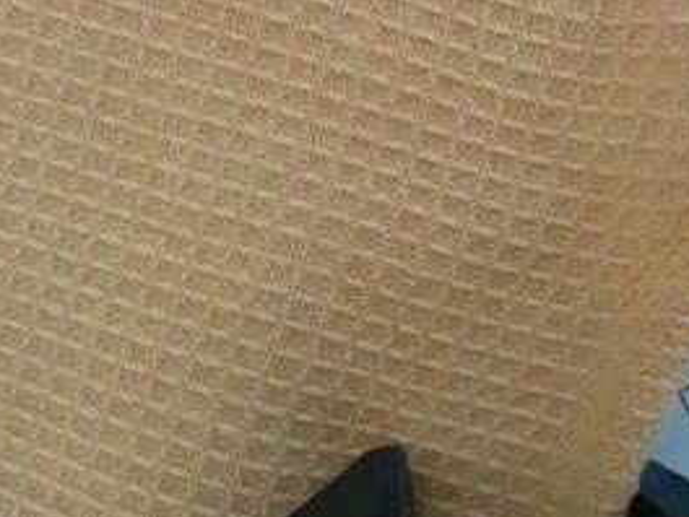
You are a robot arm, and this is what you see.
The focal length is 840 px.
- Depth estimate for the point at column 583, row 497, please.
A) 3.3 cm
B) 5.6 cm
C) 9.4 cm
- C) 9.4 cm
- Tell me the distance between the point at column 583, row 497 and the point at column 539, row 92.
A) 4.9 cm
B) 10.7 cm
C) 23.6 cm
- A) 4.9 cm
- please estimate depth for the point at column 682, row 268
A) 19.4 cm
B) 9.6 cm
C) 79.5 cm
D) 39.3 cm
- B) 9.6 cm
